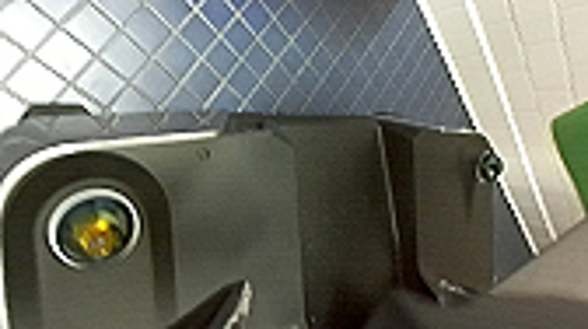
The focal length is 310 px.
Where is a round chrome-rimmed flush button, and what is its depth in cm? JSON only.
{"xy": [96, 222], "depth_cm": 21.1}
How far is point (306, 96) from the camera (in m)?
0.63
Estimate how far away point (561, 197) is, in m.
1.00
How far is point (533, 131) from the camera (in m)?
0.86
